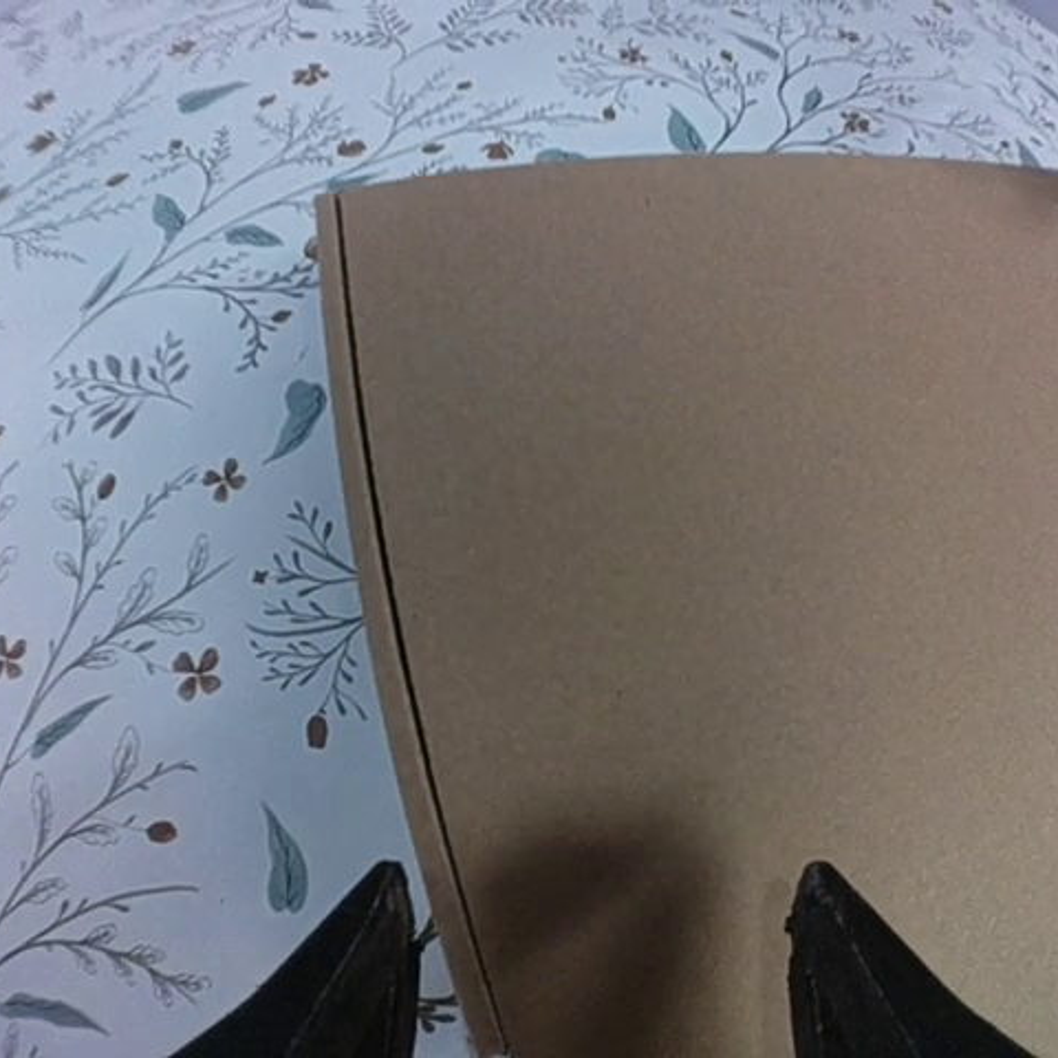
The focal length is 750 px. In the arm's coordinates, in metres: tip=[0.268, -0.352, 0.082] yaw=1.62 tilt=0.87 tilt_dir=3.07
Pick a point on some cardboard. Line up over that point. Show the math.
Cardboard: at (816, 505)
Where the gripper would land: (589, 896)
Gap right in the picture: about 0.042 m
Gap up in the picture: about 0.069 m
Picture right, in the arm's axes = (cos(yaw), sin(yaw)) = (cos(1.62), sin(1.62)) = (-0.049, 0.999)
Picture up, in the arm's axes = (-sin(yaw), cos(yaw)) = (-0.999, -0.049)
Move = gap right * picture right + gap up * picture up = 0.042 * (-0.049, 0.999) + 0.069 * (-0.999, -0.049) = (-0.071, 0.039) m
Goal = tip + move = (0.268, -0.352) + (-0.071, 0.039) = (0.197, -0.313) m
Length of the move = sqrt((-0.071)^2 + 0.039^2) = 0.081 m
Lined up already (within 0.02 m)? 0.081 >= 0.02, so no
